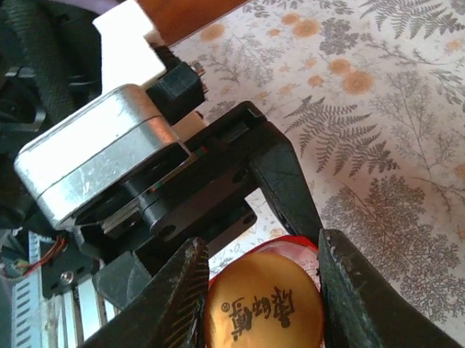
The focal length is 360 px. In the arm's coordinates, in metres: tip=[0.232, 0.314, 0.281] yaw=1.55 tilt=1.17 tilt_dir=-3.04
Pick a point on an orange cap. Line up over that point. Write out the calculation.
Orange cap: at (262, 311)
Where the gripper would land: (261, 250)
Gap right in the picture ≈ 0.001 m
Gap up in the picture ≈ -0.016 m
Picture right, in the arm's axes = (cos(yaw), sin(yaw)) = (cos(1.55), sin(1.55)) = (0.021, 1.000)
Picture up, in the arm's axes = (-sin(yaw), cos(yaw)) = (-1.000, 0.021)
Move = gap right · picture right + gap up · picture up = 0.001 · (0.021, 1.000) + (-0.016) · (-1.000, 0.021) = (0.016, 0.001) m
New position = tip + move = (0.232, 0.314) + (0.016, 0.001) = (0.248, 0.315) m
Distance to move = √(0.016² + 0.001²) = 0.016 m
Lined up before moving (within 0.02 m)? 0.016 < 0.02, so yes
